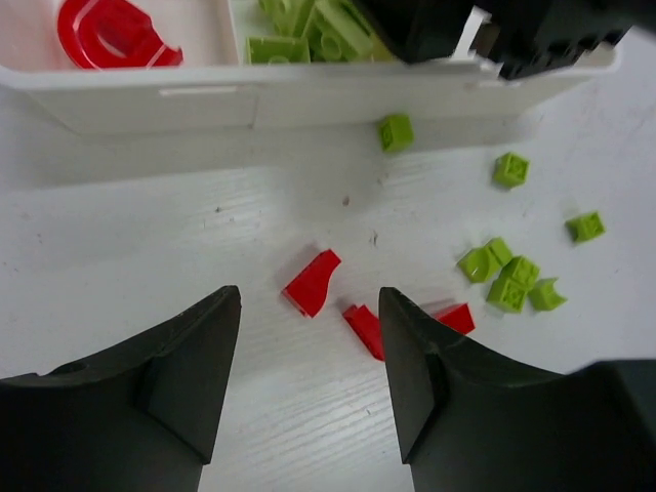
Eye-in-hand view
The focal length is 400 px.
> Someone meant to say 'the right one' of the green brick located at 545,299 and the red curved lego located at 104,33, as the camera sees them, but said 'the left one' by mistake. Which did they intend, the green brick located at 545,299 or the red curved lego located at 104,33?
the green brick
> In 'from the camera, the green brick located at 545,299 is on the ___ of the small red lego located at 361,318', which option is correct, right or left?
right
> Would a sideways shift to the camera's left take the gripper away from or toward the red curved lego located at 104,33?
toward
